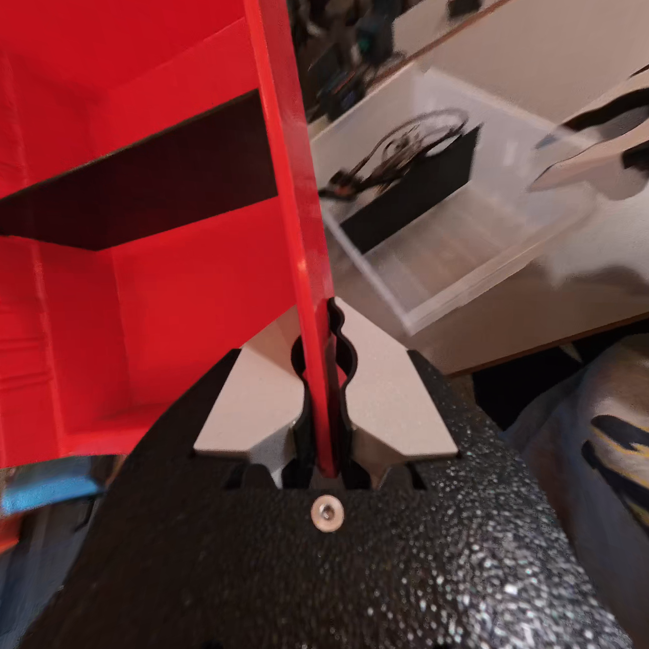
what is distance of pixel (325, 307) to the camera I'd estimate 11.6 cm.
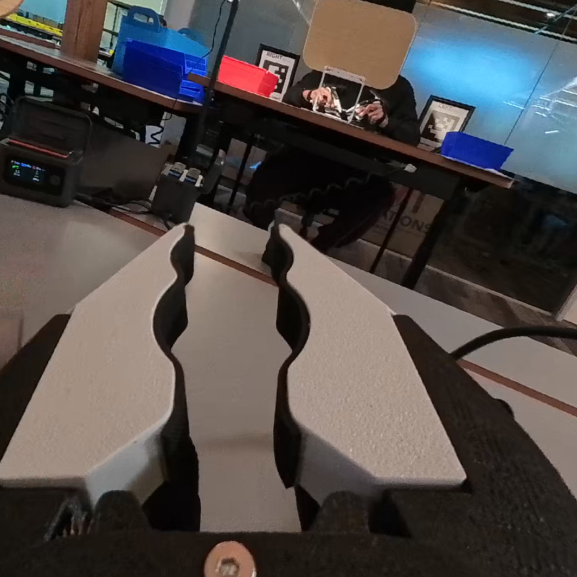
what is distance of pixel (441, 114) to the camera I'd estimate 244.5 cm.
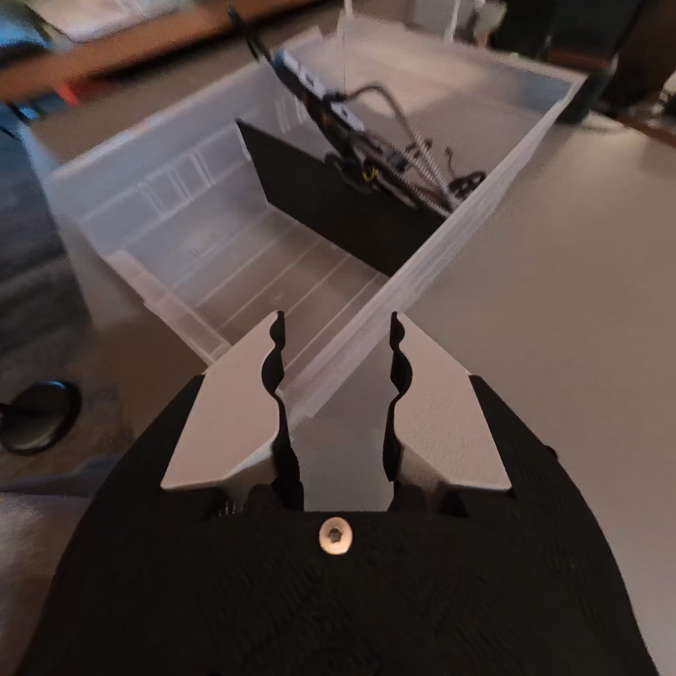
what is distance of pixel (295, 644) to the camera I'd estimate 3.9 cm.
